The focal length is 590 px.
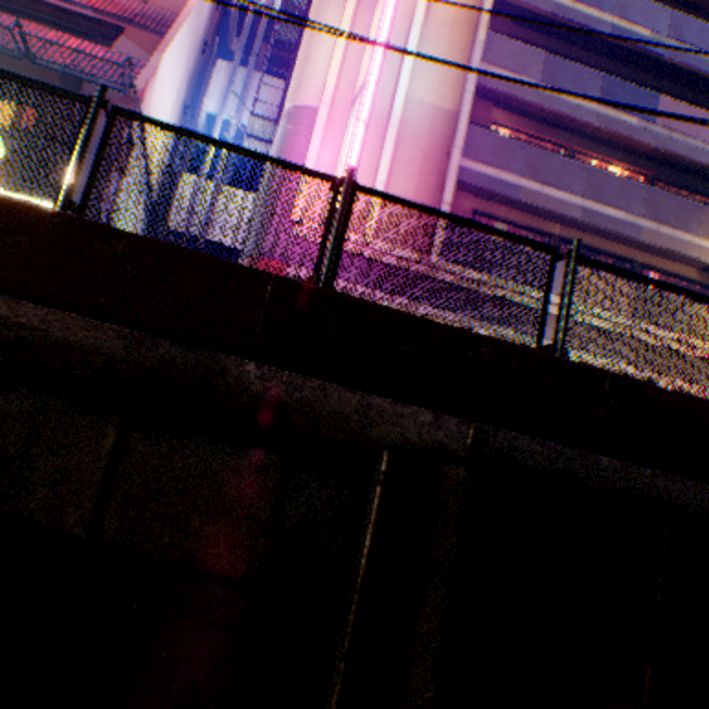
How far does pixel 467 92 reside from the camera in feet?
56.6

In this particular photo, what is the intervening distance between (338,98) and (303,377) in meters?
14.4

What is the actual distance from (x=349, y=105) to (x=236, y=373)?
1445cm

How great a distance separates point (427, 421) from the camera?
4.33 m

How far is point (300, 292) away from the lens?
4.56 meters

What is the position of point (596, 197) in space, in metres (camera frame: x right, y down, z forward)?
(7.03, -4.67, 18.23)

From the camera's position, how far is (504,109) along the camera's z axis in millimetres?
19342

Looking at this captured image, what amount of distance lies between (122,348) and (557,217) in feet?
57.5

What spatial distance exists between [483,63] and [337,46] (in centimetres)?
454

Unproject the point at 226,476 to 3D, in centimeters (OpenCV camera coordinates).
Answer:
(-90, 85, 403)

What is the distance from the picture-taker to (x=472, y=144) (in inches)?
680

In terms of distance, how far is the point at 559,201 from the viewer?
1785cm

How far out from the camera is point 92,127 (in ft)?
15.3

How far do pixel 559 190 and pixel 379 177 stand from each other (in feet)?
18.3

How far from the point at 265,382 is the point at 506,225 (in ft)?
54.1

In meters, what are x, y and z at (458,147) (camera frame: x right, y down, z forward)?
(2.85, -5.86, 16.95)

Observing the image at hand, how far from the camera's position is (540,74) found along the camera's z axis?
18.2 metres

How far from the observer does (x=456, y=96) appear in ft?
57.5
